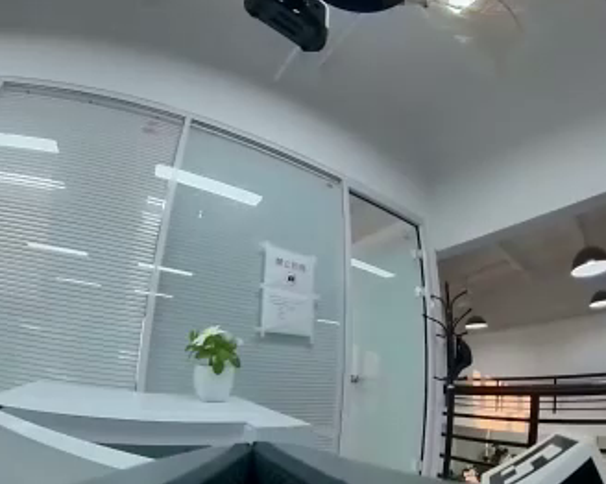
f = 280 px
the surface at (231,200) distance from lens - 146cm
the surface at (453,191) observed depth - 252cm
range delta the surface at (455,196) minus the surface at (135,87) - 112cm
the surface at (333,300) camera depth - 162cm
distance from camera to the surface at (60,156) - 101cm
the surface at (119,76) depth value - 133cm
